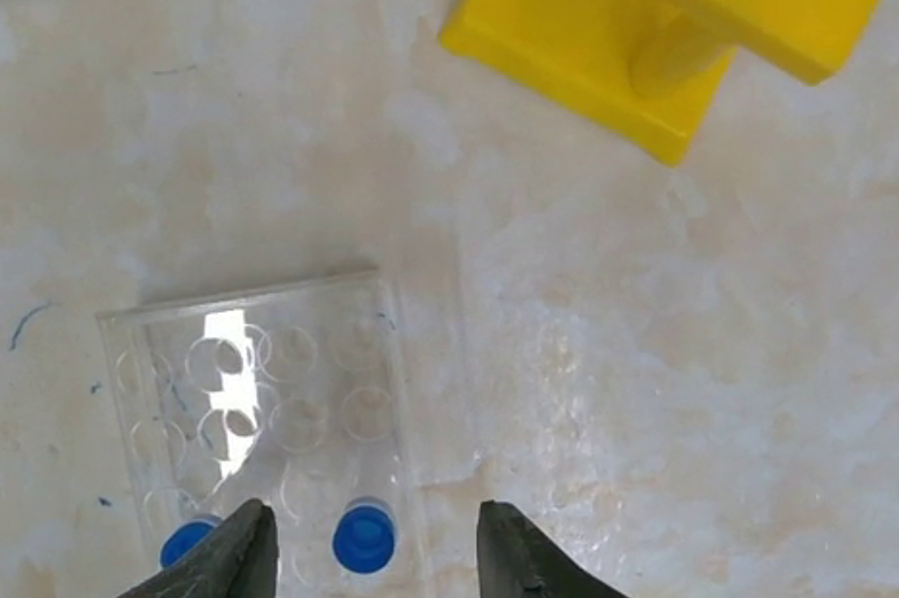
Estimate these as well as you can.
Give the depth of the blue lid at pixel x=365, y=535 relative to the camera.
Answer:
Approximately 17.4 cm.
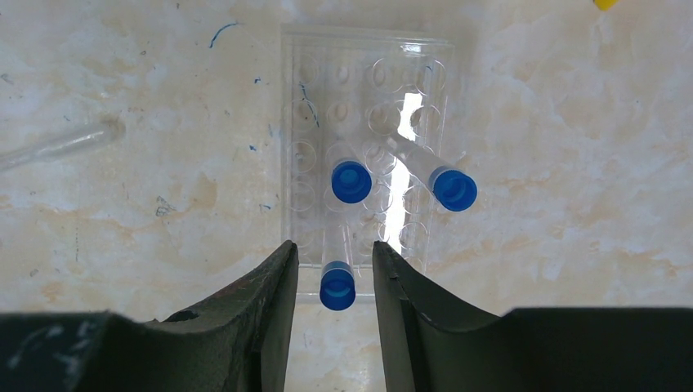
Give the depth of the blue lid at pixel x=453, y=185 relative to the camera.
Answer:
Approximately 11.8 cm.
